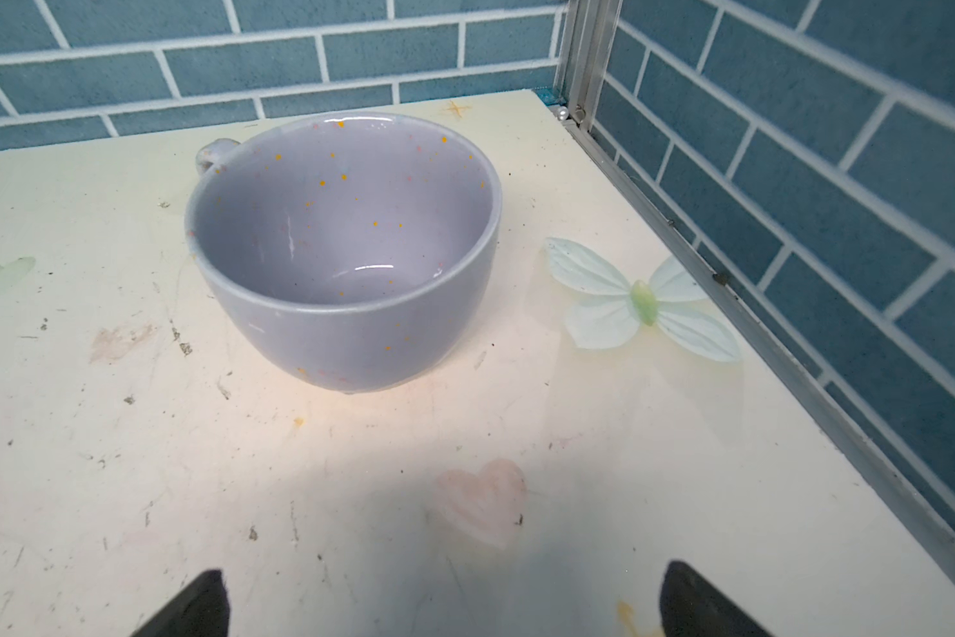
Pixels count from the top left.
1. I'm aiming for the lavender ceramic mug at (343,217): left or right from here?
left
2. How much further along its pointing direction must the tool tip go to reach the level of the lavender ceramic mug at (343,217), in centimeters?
about 16.2 centimeters
